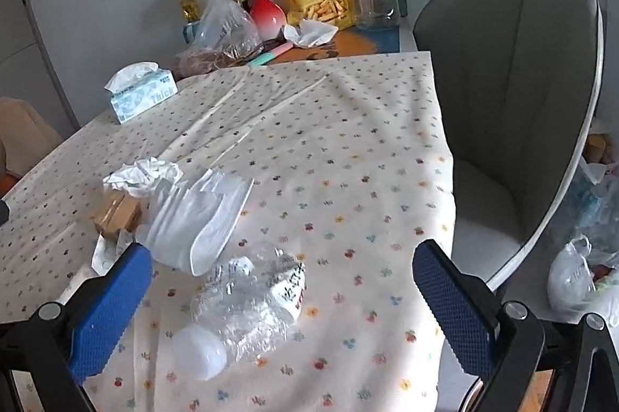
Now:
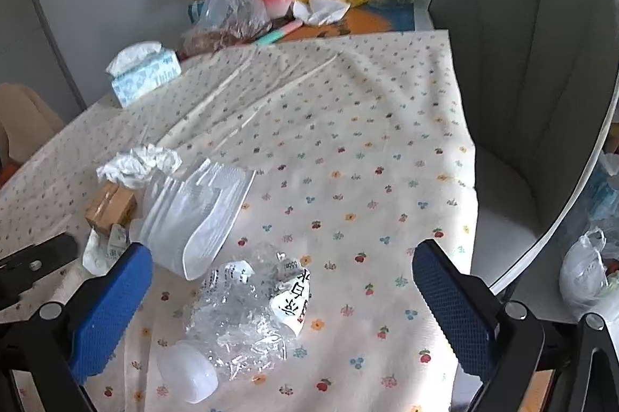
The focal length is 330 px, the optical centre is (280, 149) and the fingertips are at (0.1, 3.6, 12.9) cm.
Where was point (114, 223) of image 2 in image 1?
[121, 228]
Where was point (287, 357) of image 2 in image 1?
[287, 340]
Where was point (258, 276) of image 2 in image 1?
[259, 269]
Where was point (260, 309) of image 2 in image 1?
[262, 296]
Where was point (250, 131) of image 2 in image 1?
[245, 146]
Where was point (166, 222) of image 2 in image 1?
[172, 225]
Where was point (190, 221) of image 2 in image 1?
[195, 223]
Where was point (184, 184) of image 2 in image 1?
[189, 191]
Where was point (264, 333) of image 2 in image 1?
[266, 315]
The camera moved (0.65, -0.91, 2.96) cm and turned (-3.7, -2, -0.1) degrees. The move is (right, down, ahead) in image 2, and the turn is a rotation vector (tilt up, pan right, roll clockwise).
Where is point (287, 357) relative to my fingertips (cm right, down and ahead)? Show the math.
In image 1: (287, 340)
Lens distortion: too large to triangulate
Depth: about 16.1 cm
Right of the camera: about 0.4 cm
Down from the camera: about 11.9 cm
Offset = (right, down, depth) - fingertips = (0.4, 11.9, 16.1) - (0.1, 3.6, 12.9) = (0.3, 8.3, 3.2) cm
Between the fingers? no
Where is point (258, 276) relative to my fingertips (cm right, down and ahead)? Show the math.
In image 1: (259, 269)
Lens distortion: small
Without the rotation = (259, 269) rotated by (3.7, 2, 0.1) degrees = (271, 245)
Shift in y = 245 - 276 = -31 px
Pixels from centre = 245 - 149 = 96 px
Depth = (focal length * move down - pixels from centre * move ahead) / shift = (330 * (-0.91) - 96 * 2.96) / (-31) = (-300.3 - 284.16) / (-31) = -584.46 / (-31) = 18.9 cm
Right of the camera: about -1.3 cm
Down from the camera: about 7.7 cm
Offset = (right, down, depth) - fingertips = (-1.3, 7.7, 18.9) - (0.1, 3.6, 12.9) = (-1.4, 4.1, 6.0) cm
Between the fingers? no
